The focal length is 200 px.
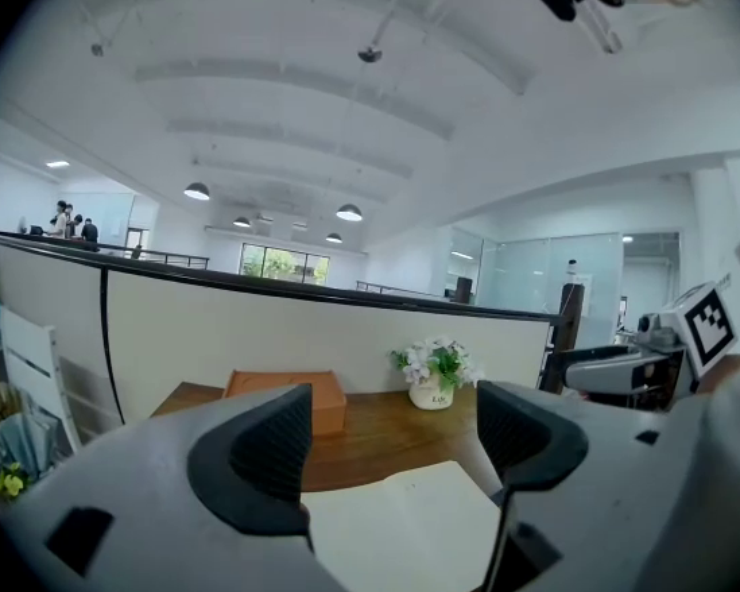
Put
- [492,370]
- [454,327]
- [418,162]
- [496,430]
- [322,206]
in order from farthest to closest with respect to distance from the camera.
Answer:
[322,206] → [418,162] → [492,370] → [454,327] → [496,430]

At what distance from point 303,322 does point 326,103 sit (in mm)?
3472

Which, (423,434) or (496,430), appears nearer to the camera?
(496,430)

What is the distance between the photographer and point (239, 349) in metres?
0.45

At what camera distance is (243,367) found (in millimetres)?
454

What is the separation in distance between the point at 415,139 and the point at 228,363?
3.84m

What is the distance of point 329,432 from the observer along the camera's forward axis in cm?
38.1

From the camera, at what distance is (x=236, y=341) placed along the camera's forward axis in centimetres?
44.8

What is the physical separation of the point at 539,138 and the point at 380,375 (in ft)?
8.13

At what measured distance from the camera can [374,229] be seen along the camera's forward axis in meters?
5.47

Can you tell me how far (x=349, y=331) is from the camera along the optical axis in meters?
0.53

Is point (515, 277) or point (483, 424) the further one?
point (515, 277)

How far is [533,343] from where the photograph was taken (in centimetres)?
79.5

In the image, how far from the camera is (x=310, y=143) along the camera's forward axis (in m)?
3.21

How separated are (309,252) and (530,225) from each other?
515.0cm

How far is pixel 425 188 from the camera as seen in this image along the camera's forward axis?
3.34m

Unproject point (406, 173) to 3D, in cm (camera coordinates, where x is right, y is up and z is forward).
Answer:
(70.1, 253.5, 370.5)

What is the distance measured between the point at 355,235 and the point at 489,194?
3.90 meters

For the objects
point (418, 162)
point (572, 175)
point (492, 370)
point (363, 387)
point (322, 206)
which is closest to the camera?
point (363, 387)

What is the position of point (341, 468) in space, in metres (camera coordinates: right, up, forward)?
(-0.057, -0.300, 0.296)

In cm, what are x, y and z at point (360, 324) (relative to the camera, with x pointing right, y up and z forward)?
(-2.6, -7.5, 53.7)

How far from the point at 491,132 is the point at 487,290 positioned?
9.904ft

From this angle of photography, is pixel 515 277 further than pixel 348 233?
No
